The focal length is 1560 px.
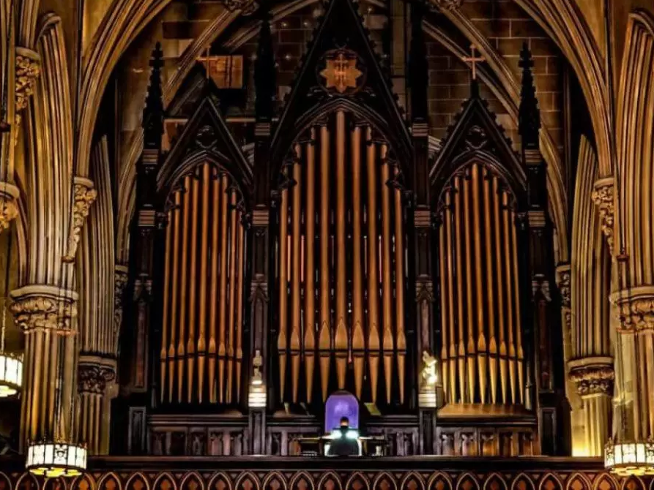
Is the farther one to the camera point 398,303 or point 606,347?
point 606,347

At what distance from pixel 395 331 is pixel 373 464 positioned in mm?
3373

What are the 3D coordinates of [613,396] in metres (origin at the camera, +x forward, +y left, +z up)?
(29.92, -5.51, -2.92)

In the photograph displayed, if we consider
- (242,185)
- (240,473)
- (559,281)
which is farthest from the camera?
(559,281)

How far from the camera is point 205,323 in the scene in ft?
82.3

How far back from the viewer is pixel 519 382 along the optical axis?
24.5m

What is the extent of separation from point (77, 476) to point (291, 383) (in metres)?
4.01

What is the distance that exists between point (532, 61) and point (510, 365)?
671 cm

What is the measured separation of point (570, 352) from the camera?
31985 millimetres

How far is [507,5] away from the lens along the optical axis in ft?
106

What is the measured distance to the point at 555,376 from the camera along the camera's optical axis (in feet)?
79.2

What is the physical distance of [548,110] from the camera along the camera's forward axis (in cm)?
3187

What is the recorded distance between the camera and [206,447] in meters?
24.0

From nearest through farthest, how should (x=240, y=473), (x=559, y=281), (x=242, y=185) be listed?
(x=240, y=473), (x=242, y=185), (x=559, y=281)

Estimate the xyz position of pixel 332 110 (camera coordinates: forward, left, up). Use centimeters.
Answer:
(2652, -10, 229)

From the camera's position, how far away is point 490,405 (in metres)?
24.4

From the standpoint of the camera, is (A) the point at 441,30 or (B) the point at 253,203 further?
(A) the point at 441,30

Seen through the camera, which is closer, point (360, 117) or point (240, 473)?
point (240, 473)

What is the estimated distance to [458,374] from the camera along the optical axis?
80.8ft

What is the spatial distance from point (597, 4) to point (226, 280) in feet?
26.5

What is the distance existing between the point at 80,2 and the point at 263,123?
366cm

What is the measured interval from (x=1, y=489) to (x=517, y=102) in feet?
48.4

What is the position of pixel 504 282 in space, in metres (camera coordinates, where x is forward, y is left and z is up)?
(25.29, -2.89, -0.61)
